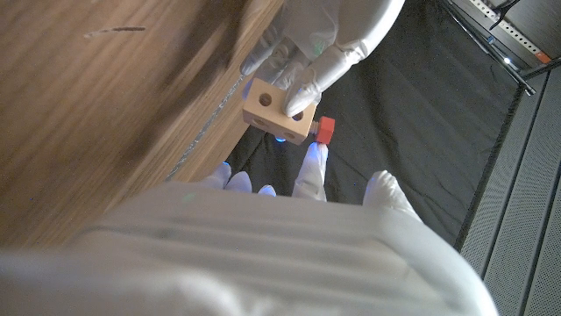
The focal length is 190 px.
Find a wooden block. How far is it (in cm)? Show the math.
Pixel: (266, 117)
Endpoints: (247, 98), (309, 127)
Apparent span = √((309 − 247)² + (127 − 98)²) = 68 px
Actual span ≈ 6.1 cm
Distance = focal length × actual span / apparent span = 190 × 6.1 / 68 = 17.0 cm
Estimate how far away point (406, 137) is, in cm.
67.6
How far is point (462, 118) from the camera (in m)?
0.722
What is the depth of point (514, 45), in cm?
138.8
